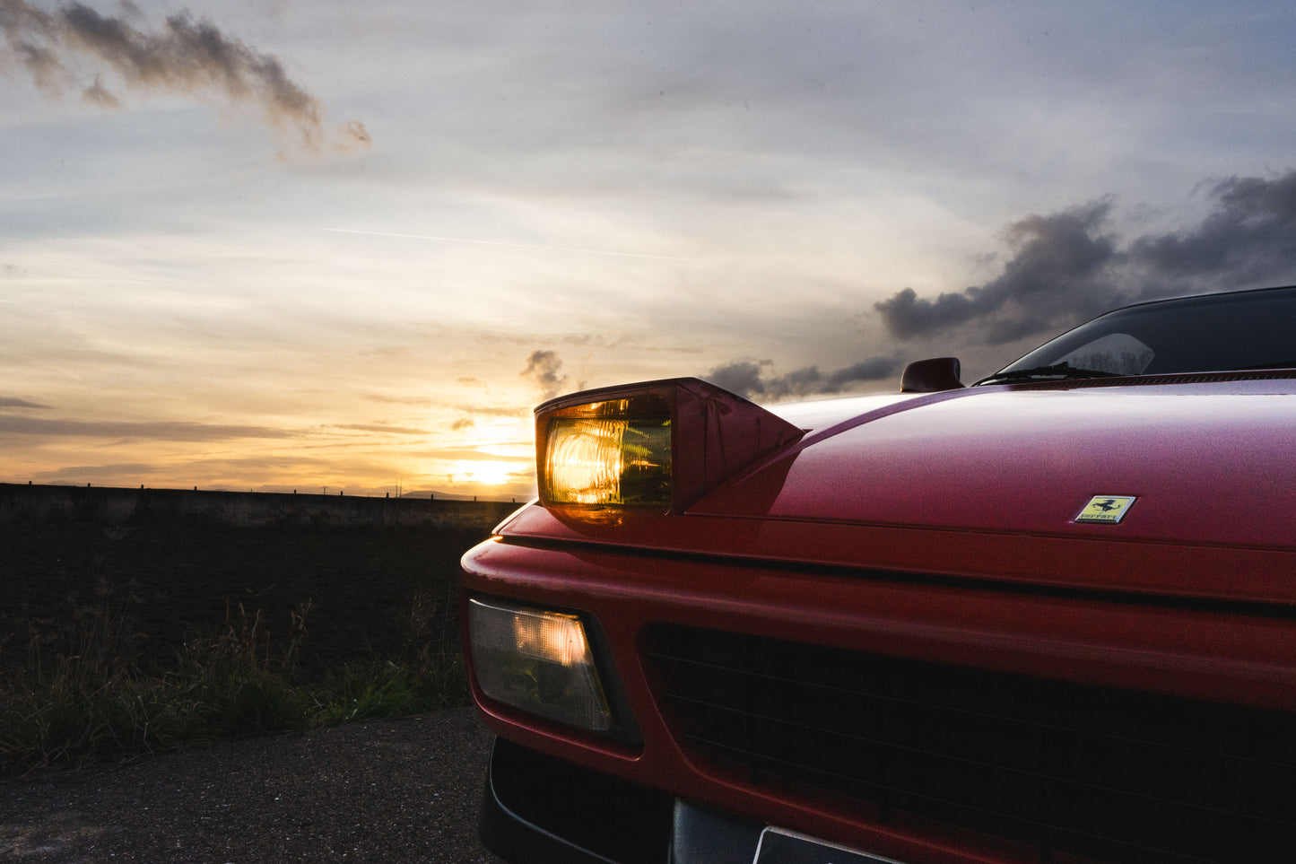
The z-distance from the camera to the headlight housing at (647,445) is 4.8 ft.
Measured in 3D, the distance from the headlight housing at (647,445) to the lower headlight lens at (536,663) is 1.2 ft.
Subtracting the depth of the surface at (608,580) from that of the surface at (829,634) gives -0.6 ft.
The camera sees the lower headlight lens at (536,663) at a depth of 4.9 ft.
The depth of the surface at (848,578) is 4.0 ft.
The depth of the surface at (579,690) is 4.8 ft.
